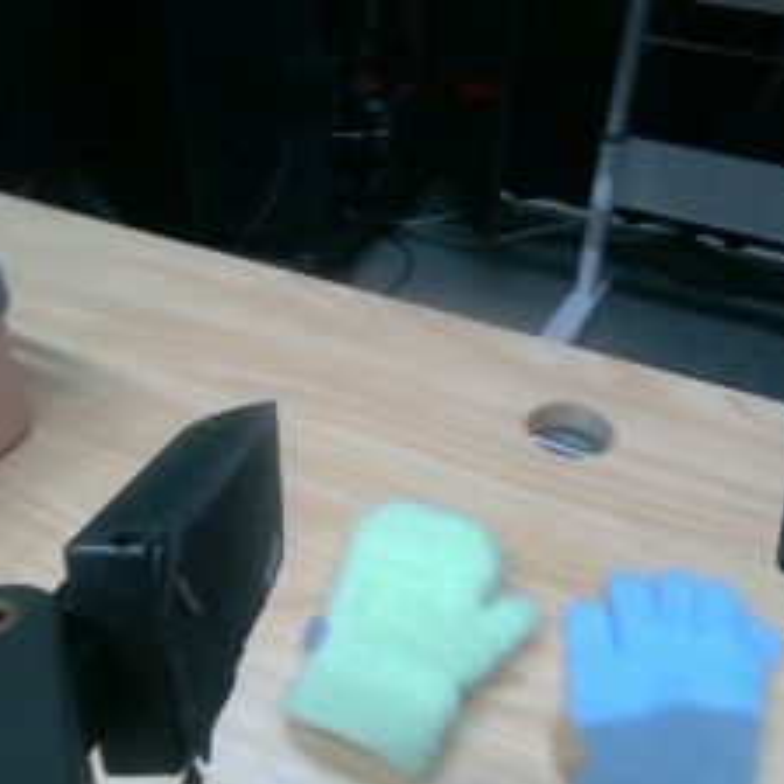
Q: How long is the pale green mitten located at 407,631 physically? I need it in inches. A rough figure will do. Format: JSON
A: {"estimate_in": 4}
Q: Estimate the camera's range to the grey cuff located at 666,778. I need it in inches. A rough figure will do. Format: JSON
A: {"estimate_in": 10}
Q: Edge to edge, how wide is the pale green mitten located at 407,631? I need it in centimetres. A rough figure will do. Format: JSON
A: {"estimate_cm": 7}
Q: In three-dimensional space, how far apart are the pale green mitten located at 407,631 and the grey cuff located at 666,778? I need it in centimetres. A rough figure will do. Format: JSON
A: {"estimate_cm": 10}
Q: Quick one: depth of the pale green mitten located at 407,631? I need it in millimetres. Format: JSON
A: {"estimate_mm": 293}
